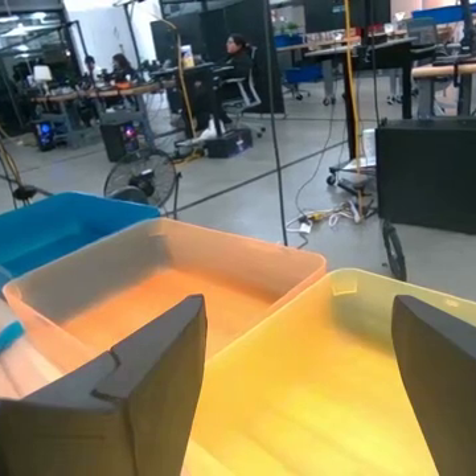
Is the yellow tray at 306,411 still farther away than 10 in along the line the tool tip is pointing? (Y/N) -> N.
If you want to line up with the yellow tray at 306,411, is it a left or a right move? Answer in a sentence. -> Relative to my fingers, the yellow tray at 306,411 is on my right.
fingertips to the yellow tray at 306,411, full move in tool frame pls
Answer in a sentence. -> Using the gripper's own axes, the move from the fingertips to the yellow tray at 306,411 is 0.8 in right, 6.3 in down and 5.6 in forward.
